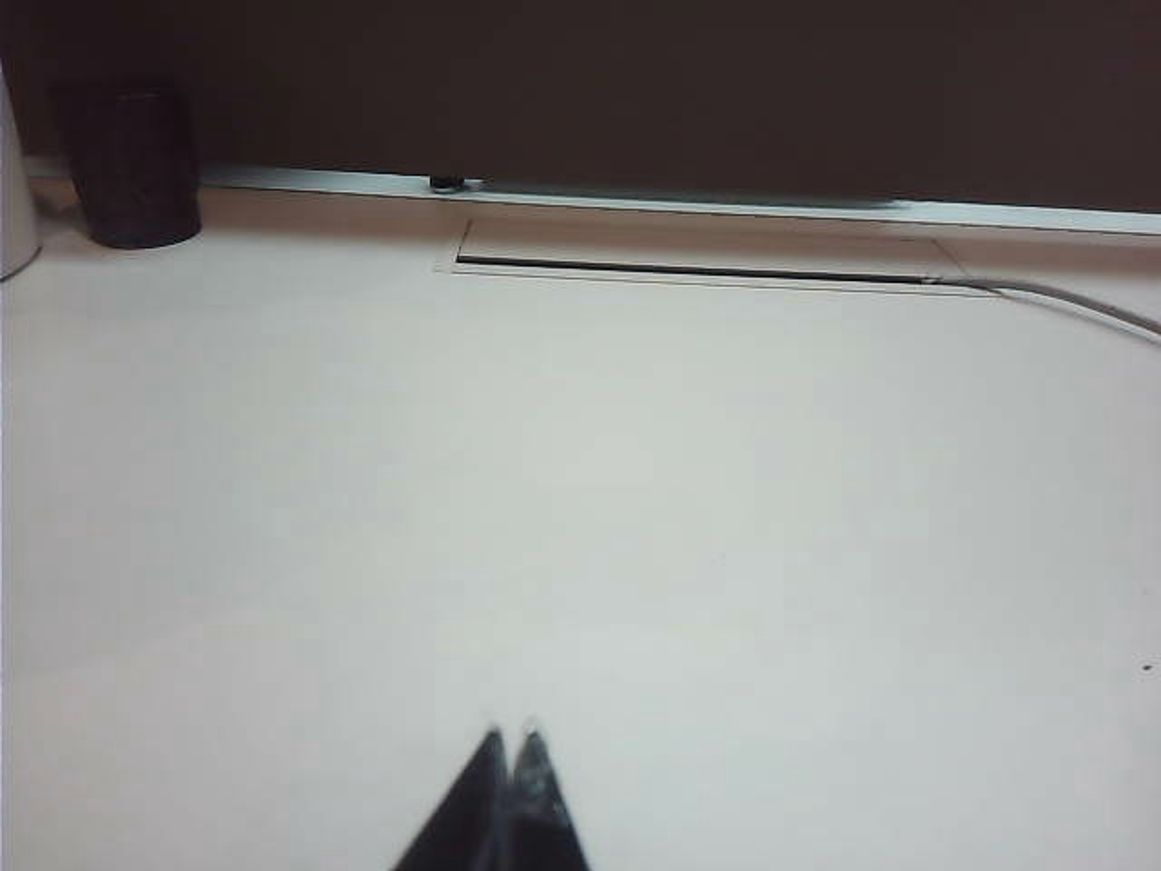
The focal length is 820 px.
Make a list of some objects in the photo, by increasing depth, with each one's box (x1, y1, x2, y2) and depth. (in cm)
- white cylindrical object: [0, 71, 40, 279], 52.6 cm
- black cup: [53, 80, 201, 249], 53.8 cm
- grey cable: [927, 276, 1161, 339], 59.5 cm

